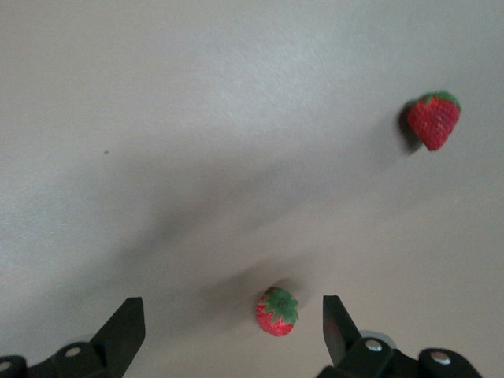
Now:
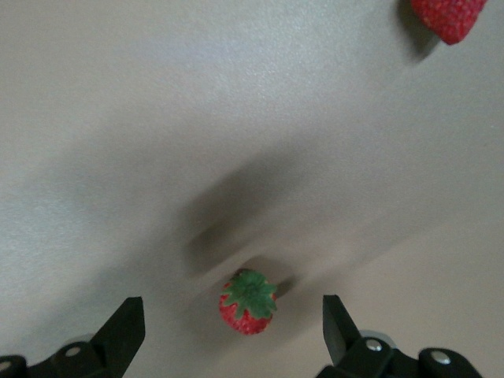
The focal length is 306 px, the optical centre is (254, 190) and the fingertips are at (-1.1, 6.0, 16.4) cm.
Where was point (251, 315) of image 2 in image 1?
[283, 321]
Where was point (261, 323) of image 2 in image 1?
[288, 327]
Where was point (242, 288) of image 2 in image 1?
[276, 301]
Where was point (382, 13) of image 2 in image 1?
[387, 122]
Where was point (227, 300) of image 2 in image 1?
[265, 309]
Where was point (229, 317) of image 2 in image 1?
[265, 321]
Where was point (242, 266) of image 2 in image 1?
[273, 285]
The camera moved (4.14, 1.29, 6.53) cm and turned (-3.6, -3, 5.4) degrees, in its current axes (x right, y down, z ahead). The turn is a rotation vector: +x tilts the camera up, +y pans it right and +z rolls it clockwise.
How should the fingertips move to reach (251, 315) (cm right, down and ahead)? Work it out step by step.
In image 1: (283, 321)
Lens distortion: small
Without the rotation = (283, 321) rotated by (3.6, 3, -5.4) degrees = (309, 296)
Parallax in x = 309 − 251 = 58 px
Pixels from centre = 309 − 254 = 55 px
Depth = (focal length × move right − pixels from centre × move ahead) ÷ parallax = (306 × 4.14 − 55 × 6.53) ÷ 58 = (1266.84 − 359.15) ÷ 58 = 907.69 ÷ 58 = 15.6 cm
Right of the camera = (x − centre x) × depth ÷ focal length = (251 − 254) × 15.6 ÷ 306 = -0.2 cm
Down from the camera = (y − centre y) × depth ÷ focal length = (315 − 190) × 15.6 ÷ 306 = 6.4 cm
From the fingertips = (right, down, depth) − fingertips = (-0.2, 6.4, 15.6) − (-1.1, 6.0, 16.4) = (0.9, 0.4, -0.8) cm
Between the fingers? yes
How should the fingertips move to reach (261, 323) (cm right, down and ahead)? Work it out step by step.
In image 1: (288, 327)
Lens distortion: small
Without the rotation = (288, 327) rotated by (3.6, 3, -5.4) degrees = (315, 301)
Parallax in x = 315 − 261 = 54 px
Pixels from centre = 315 − 254 = 61 px
Depth = (focal length × move right − pixels from centre × move ahead) ÷ parallax = (306 × 4.14 − 61 × 6.53) ÷ 54 = (1266.84 − 398.33) ÷ 54 = 868.51 ÷ 54 = 16.1 cm
Right of the camera = (x − centre x) × depth ÷ focal length = (261 − 254) × 16.1 ÷ 306 = 0.4 cm
Down from the camera = (y − centre y) × depth ÷ focal length = (323 − 190) × 16.1 ÷ 306 = 7.0 cm
From the fingertips = (right, down, depth) − fingertips = (0.4, 7.0, 16.1) − (-1.1, 6.0, 16.4) = (1.5, 1.0, -0.3) cm
Between the fingers? maybe
